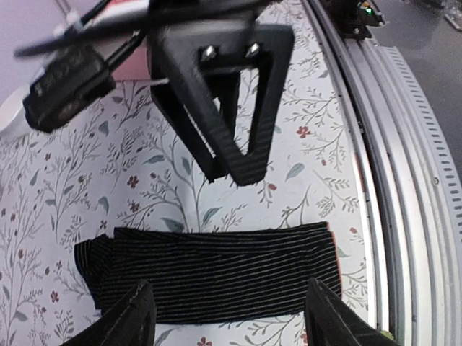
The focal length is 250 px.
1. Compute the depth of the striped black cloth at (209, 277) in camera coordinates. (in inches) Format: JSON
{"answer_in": 8.9}
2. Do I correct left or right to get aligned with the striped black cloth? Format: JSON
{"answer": "left"}
